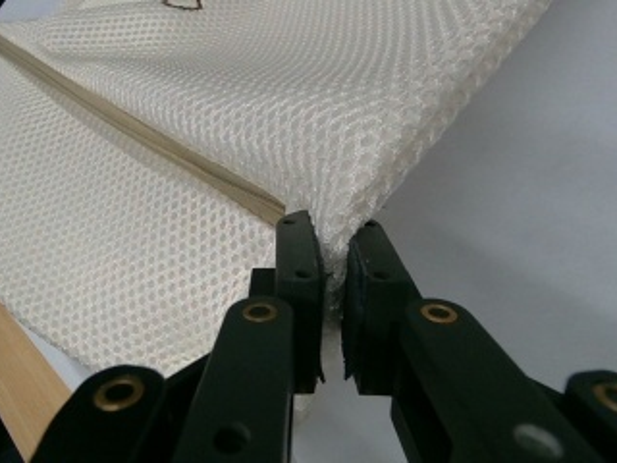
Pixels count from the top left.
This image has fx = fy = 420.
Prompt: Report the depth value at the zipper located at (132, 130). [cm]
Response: 19.1 centimeters or so.

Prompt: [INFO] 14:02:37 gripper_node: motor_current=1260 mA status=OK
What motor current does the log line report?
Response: The log line reports a motor current of 1260 mA.

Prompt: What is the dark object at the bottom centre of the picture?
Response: It is a black two-fingered gripper with brass-coloured rings at its joints.

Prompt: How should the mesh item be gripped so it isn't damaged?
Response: Pinch the edge gently, without snagging the mesh.

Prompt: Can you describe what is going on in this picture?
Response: A black two-fingered gripper is closing around the edge of a white mesh fabric item with a beige strip, possibly a zipper, running along it. The item lies on a pale, plain surface. A bit of light wood-coloured material shows at the lower left.

